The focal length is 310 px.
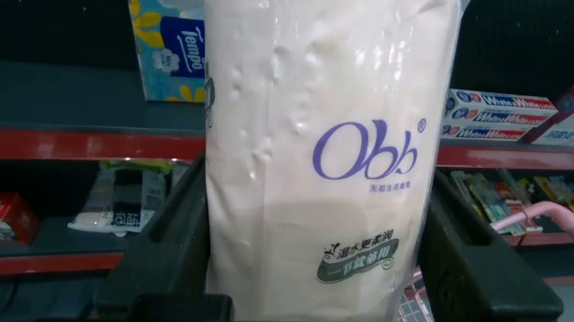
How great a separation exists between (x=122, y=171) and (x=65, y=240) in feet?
0.66

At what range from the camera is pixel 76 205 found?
749 millimetres

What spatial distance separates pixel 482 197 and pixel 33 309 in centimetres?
149.1

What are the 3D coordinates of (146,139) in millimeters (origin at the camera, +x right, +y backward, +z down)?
(-199, -427, -30)

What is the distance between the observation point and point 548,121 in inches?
22.27

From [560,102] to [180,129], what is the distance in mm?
660

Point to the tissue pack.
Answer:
(331, 155)

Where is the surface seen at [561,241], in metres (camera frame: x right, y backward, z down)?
(0.934, -1.040, 0.274)

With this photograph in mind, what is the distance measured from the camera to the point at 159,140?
0.43m

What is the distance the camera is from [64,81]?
45.8 centimetres

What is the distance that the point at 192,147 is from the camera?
442 mm

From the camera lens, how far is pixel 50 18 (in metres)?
0.43

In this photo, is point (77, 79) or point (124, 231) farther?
point (124, 231)

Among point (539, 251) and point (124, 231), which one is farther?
point (539, 251)

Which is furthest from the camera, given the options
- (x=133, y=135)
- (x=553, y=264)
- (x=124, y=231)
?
(x=553, y=264)

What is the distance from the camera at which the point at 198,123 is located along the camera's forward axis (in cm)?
45.5

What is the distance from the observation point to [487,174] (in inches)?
44.10

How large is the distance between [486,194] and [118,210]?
112.8 centimetres
